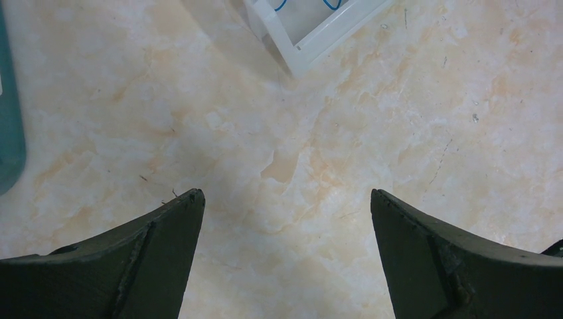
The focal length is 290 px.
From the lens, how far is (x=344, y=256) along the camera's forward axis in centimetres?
29.8

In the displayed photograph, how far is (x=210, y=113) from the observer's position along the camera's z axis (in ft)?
0.904

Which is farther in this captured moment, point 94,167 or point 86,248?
point 94,167

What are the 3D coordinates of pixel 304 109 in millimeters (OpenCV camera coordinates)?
(18, -49, 278)

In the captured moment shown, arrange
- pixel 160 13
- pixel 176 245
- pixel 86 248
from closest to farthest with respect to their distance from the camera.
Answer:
1. pixel 86 248
2. pixel 176 245
3. pixel 160 13

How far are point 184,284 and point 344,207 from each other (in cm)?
20.0

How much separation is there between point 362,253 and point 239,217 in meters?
0.133

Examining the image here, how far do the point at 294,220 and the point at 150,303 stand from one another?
20.7 centimetres

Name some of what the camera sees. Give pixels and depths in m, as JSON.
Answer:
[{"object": "white bin", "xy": [311, 40], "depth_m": 0.227}]

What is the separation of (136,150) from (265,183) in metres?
0.130

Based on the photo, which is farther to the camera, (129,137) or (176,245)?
(129,137)

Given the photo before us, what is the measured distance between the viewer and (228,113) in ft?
0.906

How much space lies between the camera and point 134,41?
0.870ft

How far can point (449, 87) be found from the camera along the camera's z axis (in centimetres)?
28.1

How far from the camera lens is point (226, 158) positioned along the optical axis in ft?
0.923

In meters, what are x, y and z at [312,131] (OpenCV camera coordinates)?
(0.026, -0.028, 0.281)

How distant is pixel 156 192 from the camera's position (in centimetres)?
28.3

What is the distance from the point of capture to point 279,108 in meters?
0.277
